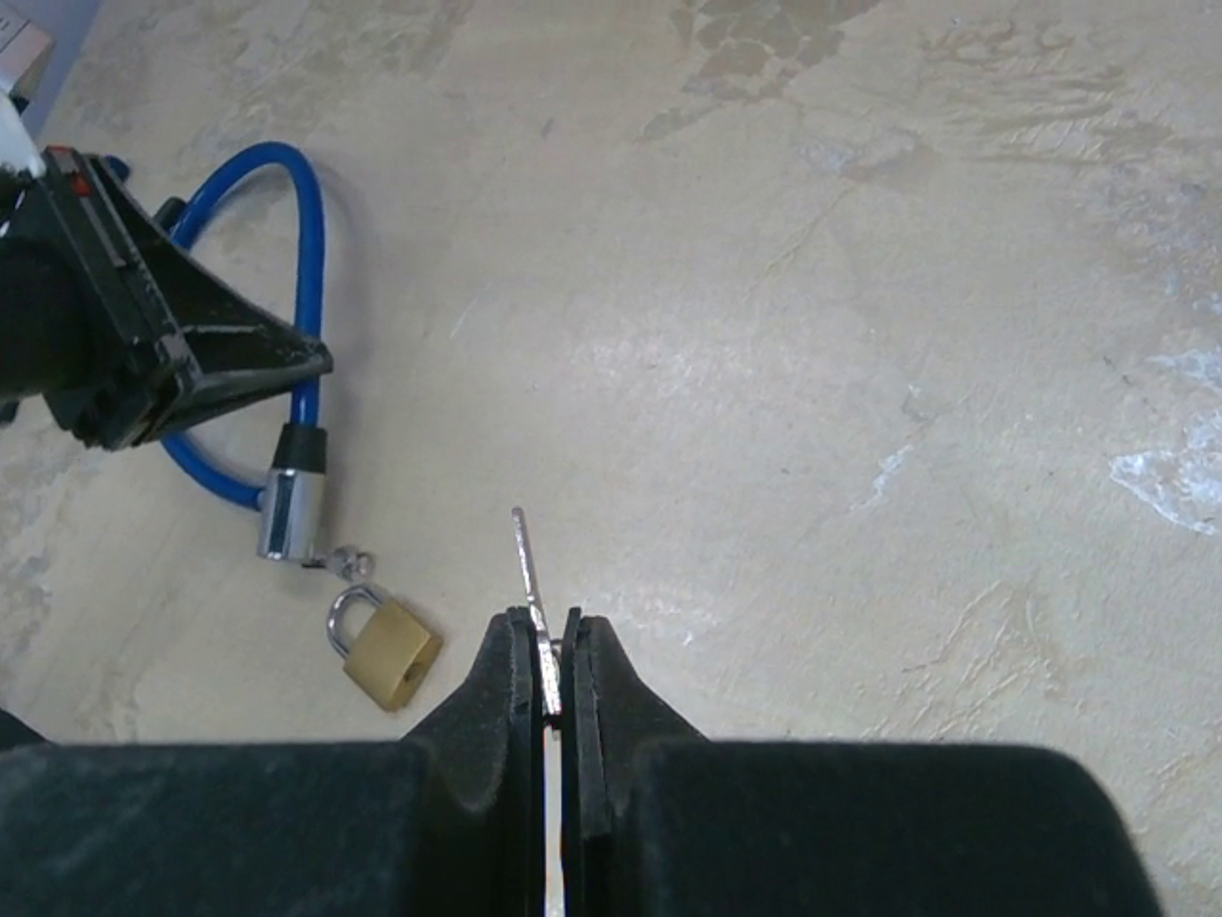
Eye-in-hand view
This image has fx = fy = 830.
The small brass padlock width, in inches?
1.4 inches or so.

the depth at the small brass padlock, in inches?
Maybe 13.4 inches.

